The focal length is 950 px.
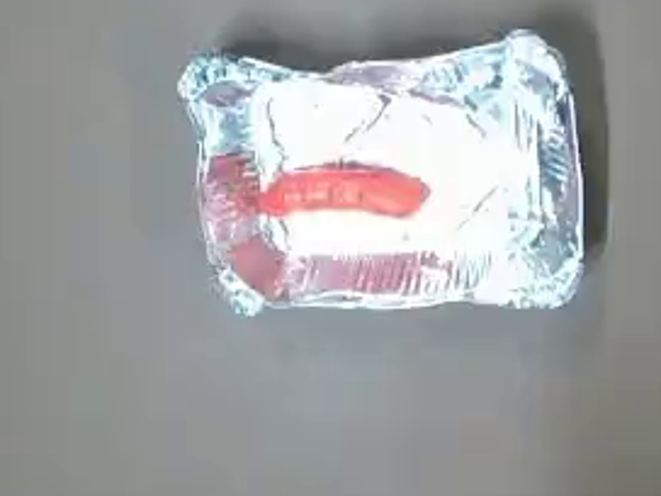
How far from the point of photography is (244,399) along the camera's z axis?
66.0 cm

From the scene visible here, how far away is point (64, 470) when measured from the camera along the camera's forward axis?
2.329 feet

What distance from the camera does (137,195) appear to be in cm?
63.8

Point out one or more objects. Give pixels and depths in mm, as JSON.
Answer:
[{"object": "creased silvery foil pan", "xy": [484, 183], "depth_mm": 566}]

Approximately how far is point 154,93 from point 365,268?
0.172m

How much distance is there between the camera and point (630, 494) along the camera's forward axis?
0.611 metres

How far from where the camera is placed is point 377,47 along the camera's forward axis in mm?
573

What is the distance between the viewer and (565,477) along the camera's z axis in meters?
0.619

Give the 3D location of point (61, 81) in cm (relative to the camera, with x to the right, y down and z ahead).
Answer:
(-16.3, -10.3, 62.9)

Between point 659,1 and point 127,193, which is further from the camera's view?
point 127,193

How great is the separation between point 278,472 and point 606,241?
280 mm

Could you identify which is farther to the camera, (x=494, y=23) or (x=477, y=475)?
(x=477, y=475)

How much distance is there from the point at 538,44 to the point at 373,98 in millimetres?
106

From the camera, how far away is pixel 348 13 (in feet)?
1.879

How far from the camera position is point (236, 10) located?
58.9 centimetres

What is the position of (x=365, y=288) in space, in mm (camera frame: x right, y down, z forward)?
(23, 24, 571)

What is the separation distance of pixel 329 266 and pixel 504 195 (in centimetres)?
11.6

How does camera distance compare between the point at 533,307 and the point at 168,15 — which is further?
the point at 168,15
